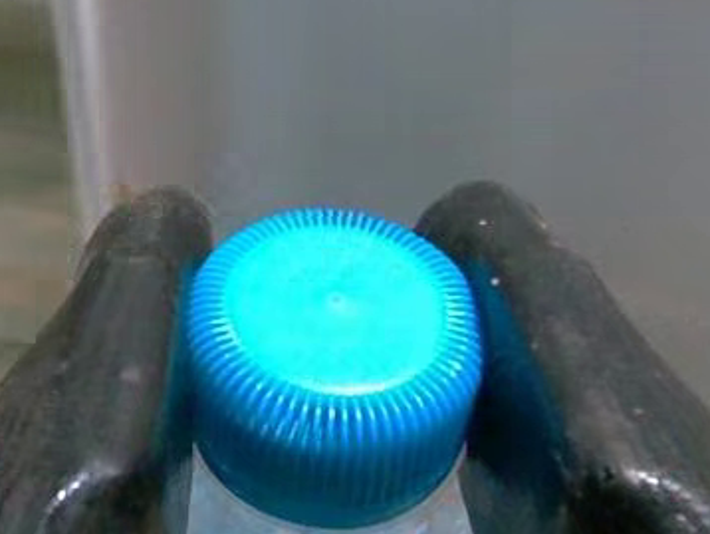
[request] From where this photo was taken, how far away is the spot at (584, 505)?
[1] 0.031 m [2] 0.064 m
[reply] 2
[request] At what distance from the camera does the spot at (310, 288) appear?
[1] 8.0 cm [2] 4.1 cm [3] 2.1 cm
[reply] 1
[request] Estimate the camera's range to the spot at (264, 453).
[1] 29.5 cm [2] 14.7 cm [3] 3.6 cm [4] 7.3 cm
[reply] 4
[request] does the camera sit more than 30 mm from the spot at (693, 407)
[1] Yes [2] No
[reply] 1
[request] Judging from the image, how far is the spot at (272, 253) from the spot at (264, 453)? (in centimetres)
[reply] 2.1 cm
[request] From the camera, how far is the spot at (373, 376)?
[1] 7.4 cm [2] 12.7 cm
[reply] 1
